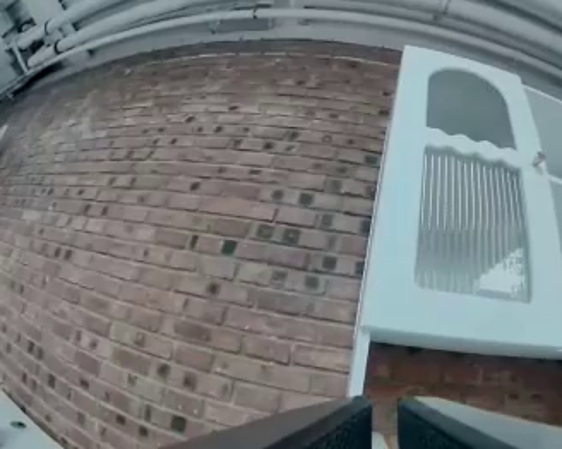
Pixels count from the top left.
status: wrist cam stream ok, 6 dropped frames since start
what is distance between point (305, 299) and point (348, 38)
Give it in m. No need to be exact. 1.32 metres
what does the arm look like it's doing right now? It's hard to tell from one frame, but the gripper seems to be near a white cabinet-style door, possibly to open or close it.
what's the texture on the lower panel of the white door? It has vertical ribbed lines, like fluted glass.
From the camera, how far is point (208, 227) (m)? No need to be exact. 0.84 metres
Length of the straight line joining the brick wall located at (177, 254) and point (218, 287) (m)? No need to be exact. 0.18 metres
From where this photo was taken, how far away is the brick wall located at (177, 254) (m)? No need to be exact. 0.82 metres
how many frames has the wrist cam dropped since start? It has dropped 6 frames since start.
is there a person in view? No, nobody is visible.
